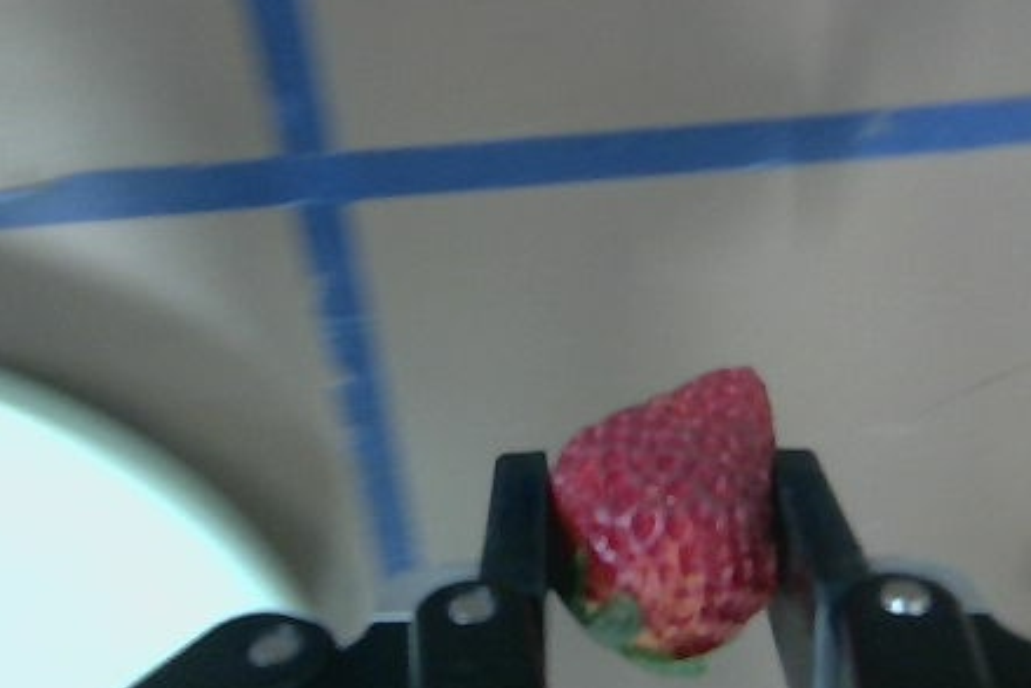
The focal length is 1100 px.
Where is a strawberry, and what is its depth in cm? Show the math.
Pixel: (658, 487)
Edges: (662, 396), (666, 669)
Apparent size = sqrt((666 - 662)^2 + (669 - 396)^2) = 273 px
Actual size: about 3.2 cm
Distance = focal length * actual size / apparent size = 1100 * 3.2 / 273 = 12.9 cm
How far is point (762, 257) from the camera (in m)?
0.206
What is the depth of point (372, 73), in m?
0.180
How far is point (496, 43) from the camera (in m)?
0.179
